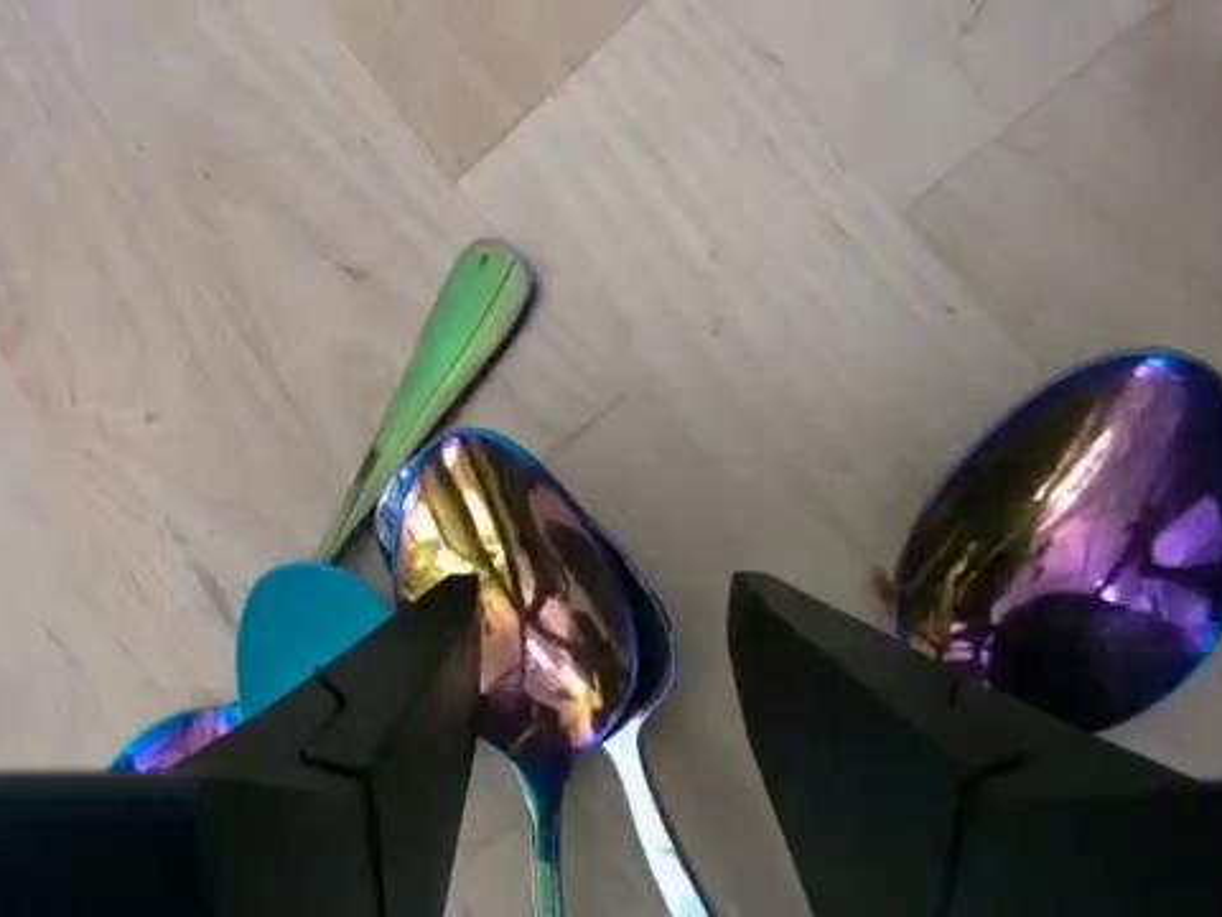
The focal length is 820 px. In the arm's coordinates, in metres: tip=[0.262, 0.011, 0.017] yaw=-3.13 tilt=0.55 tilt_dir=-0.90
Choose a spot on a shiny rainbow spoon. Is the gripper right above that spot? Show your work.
Shiny rainbow spoon: pixel (525, 607)
Where the gripper would land: (612, 598)
Error right in the image ~ -0.011 m
Error up in the image ~ -0.001 m
Image right, in the arm's axes = (cos(yaw), sin(yaw)) = (cos(-3.13), sin(-3.13)) = (-1.000, -0.012)
Image up, in the arm's axes = (-sin(yaw), cos(yaw)) = (0.012, -1.000)
Move = error right * image right + error up * image up = -0.011 * (-1.000, -0.012) + (-0.001) * (0.012, -1.000) = (0.011, 0.001) m
New position = tip + move = (0.262, 0.011) + (0.011, 0.001) = (0.273, 0.012) m
Distance to move = sqrt(0.011**2 + 0.001**2) = 0.011 m
Lined up (within 0.02 m)? 0.011 < 0.02, so yes
